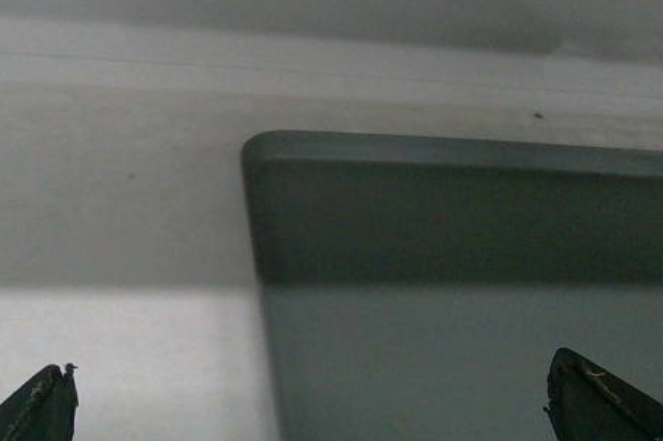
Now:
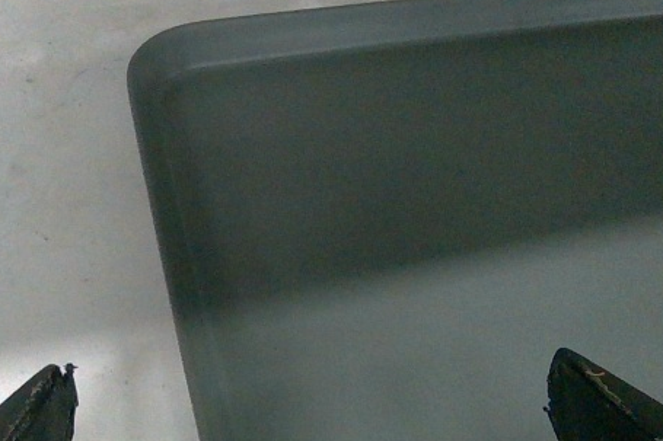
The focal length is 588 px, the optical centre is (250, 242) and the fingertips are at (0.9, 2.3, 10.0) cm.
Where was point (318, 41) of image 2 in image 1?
[361, 153]
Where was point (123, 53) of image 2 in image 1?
[234, 141]
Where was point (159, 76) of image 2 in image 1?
[258, 158]
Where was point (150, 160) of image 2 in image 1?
[251, 202]
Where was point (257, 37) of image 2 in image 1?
[322, 144]
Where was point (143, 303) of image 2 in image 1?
[236, 278]
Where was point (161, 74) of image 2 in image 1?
[259, 157]
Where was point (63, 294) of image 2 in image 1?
[190, 265]
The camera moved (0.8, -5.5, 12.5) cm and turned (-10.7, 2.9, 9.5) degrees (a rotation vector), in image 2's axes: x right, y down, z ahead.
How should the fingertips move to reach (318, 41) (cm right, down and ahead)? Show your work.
Match in image 1: (361, 153)
Lens distortion: small
With the camera's turn undone = (361, 153) rotated by (10.7, -2.9, -9.5) degrees = (309, 22)
Shift in y = 22 - 41 = -19 px
Pixels from centre = 22 - 242 = -220 px
Depth = (focal length * move down - pixels from centre * move ahead) / shift = (588 * (-5.5) - (-220) * 12.5) / (-19) = (-3234 - (-2750)) / (-19) = -484 / (-19) = 25.5 cm
Right of the camera = (x - centre x) * depth / focal length = (318 - 250) * 25.5 / 588 = 2.9 cm
Down from the camera = (y - centre y) * depth / focal length = (41 - 242) * 25.5 / 588 = -8.7 cm
From the fingertips = (right, down, depth) - fingertips = (2.9, -8.7, 25.5) - (0.9, 2.3, 10.0) = (2.0, -11.0, 15.5) cm
Between the fingers? no
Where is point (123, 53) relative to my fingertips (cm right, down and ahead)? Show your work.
Match in image 1: (234, 141)
Lens distortion: small
With the camera's turn undone = (234, 141) rotated by (10.7, -2.9, -9.5) degrees = (176, 30)
Shift in x = 176 - 123 = 53 px
Pixels from centre = 176 - 250 = -74 px
Depth = (focal length * move right - pixels from centre * move ahead) / shift = (588 * 0.8 - (-74) * 12.5) / 53 = (470.4 - (-925)) / 53 = 1395.4 / 53 = 26.3 cm
Right of the camera = (x - centre x) * depth / focal length = (123 - 250) * 26.3 / 588 = -5.7 cm
Down from the camera = (y - centre y) * depth / focal length = (53 - 242) * 26.3 / 588 = -8.5 cm
From the fingertips = (right, down, depth) - fingertips = (-5.7, -8.5, 26.3) - (0.9, 2.3, 10.0) = (-6.6, -10.8, 16.3) cm
Between the fingers? no
